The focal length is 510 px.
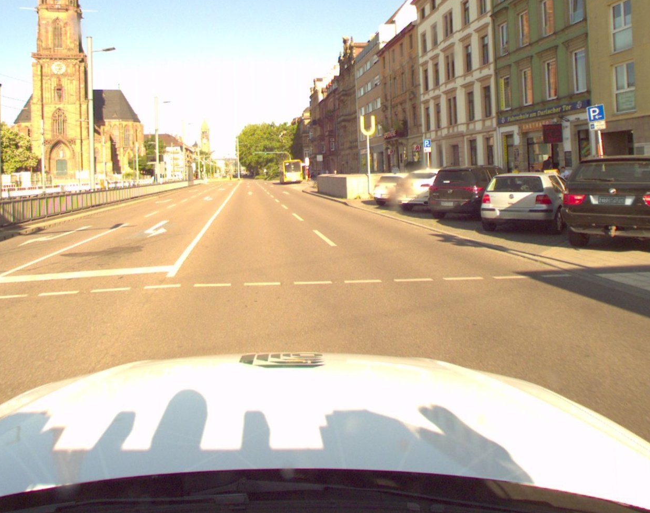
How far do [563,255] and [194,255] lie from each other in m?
6.52

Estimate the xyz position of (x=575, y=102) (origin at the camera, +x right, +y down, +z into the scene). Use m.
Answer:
(12.45, -7.72, 25.80)

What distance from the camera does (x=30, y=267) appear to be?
29.5 feet

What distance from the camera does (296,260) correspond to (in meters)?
8.95

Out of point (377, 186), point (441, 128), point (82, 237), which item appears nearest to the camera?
point (82, 237)

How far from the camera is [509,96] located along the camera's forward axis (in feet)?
108

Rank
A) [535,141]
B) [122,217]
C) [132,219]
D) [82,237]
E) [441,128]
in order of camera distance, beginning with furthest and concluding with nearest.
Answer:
[441,128] → [535,141] → [122,217] → [132,219] → [82,237]

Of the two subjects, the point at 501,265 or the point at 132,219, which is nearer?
the point at 501,265

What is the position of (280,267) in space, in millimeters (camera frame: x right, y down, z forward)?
(-734, 153, 8212)

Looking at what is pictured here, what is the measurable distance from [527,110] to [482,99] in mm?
5620

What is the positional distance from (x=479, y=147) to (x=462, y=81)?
5544 mm

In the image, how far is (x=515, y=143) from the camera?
3193cm

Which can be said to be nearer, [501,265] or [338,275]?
[338,275]

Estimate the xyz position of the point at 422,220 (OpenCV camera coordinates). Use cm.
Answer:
(294, -115, 1596)

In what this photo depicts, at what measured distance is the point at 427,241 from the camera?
11.3 m

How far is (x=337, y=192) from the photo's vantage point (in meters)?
30.3

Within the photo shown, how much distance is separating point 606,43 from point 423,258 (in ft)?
65.7

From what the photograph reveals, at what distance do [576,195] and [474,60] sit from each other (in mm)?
29766

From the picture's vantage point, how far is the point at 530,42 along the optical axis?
2875 cm

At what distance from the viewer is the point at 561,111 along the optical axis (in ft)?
87.5

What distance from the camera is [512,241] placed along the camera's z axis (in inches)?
433

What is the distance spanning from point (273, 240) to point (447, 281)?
5.21 meters

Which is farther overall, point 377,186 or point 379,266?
point 377,186
